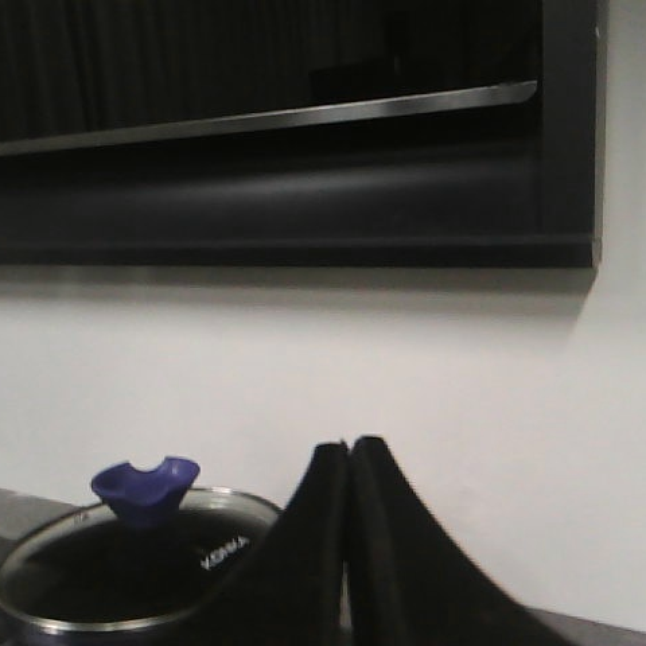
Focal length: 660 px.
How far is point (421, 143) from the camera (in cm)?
54.3
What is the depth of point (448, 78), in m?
0.503
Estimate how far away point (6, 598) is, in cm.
33.6
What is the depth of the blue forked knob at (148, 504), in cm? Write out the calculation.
Real size ~ 3.3 cm
Edge pixels: (144, 472), (151, 528)
Apparent size = sqrt((151 - 144)**2 + (528 - 472)**2) = 56 px
Depth = focal length * real size / apparent size = 660 * 3.3 / 56 = 38.9 cm
